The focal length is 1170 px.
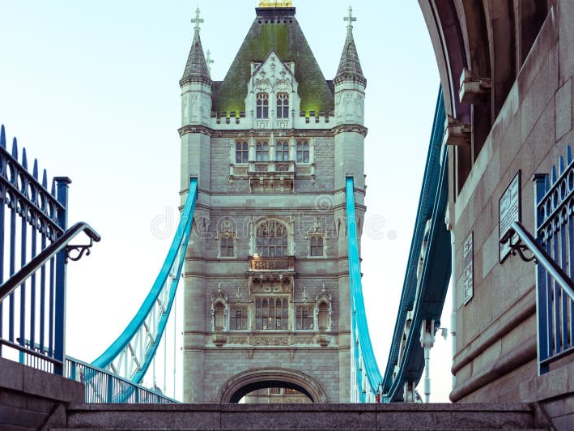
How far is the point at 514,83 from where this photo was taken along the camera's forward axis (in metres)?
8.96

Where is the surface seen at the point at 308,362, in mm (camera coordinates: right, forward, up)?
(854, 45794, -5743)

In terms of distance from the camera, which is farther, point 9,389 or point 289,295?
point 289,295

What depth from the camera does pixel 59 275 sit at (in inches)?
240

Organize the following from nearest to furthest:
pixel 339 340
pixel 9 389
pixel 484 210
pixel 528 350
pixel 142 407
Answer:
pixel 9 389 < pixel 142 407 < pixel 528 350 < pixel 484 210 < pixel 339 340

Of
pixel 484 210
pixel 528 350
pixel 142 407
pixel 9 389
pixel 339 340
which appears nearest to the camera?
pixel 9 389

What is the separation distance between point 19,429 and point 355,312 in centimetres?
3536

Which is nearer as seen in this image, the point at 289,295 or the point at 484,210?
the point at 484,210

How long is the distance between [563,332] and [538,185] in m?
0.88

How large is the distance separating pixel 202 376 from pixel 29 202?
40.7m

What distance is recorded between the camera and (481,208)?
972cm

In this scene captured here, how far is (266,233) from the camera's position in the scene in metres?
47.5

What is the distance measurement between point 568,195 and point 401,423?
4.36 ft

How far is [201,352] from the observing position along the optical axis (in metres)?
45.7

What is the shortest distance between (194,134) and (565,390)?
44238mm

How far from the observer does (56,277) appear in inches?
240

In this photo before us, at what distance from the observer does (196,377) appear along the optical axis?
4534 centimetres

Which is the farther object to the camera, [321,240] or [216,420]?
[321,240]

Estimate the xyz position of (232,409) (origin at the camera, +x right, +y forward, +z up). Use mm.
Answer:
(-262, 5650, -936)

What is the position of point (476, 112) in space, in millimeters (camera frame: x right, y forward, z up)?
(1760, 10904, 959)

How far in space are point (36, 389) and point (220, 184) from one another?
4302cm

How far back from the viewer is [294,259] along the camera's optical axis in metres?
46.6

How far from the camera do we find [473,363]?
9.92 meters
